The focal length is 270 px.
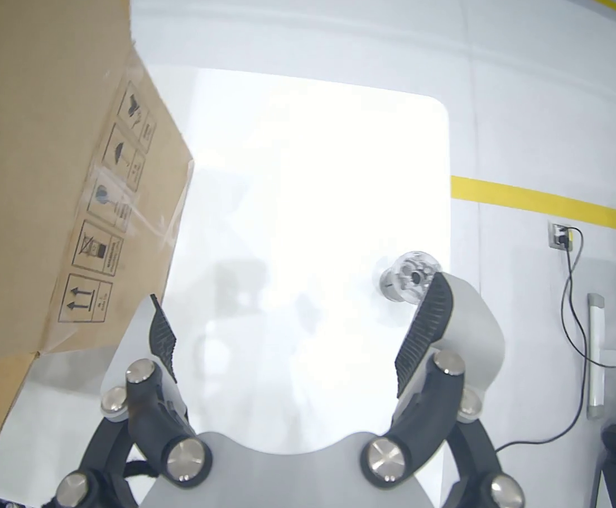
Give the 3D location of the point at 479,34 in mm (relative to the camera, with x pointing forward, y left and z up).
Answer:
(1344, -888, 1135)

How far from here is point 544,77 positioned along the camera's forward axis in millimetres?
1330

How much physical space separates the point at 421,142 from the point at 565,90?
1668mm

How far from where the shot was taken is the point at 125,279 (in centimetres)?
22.4

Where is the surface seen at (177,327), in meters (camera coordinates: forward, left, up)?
(0.303, 0.156, -0.090)

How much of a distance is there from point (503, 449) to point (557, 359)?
1.317ft

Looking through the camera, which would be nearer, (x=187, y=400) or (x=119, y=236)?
(x=119, y=236)

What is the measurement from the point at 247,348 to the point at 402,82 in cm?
135.0

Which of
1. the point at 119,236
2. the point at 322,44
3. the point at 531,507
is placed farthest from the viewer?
the point at 322,44

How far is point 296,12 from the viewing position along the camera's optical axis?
1.24m

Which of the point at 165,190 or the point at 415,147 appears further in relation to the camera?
the point at 415,147

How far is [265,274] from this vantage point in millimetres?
327

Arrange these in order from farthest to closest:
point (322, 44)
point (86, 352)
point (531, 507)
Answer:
point (322, 44) > point (531, 507) > point (86, 352)

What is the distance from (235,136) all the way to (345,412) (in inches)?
14.82

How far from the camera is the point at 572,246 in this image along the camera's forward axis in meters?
1.11

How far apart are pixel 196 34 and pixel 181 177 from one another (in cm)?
127.1

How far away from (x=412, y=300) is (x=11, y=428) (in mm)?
481

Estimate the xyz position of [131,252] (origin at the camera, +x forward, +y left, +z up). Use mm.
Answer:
(227, 157, -1)

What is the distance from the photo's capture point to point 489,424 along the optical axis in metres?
0.89

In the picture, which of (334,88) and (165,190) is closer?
(165,190)

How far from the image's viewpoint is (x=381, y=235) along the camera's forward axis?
352mm

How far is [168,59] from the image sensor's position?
1095 mm

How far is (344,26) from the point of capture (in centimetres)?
125.0
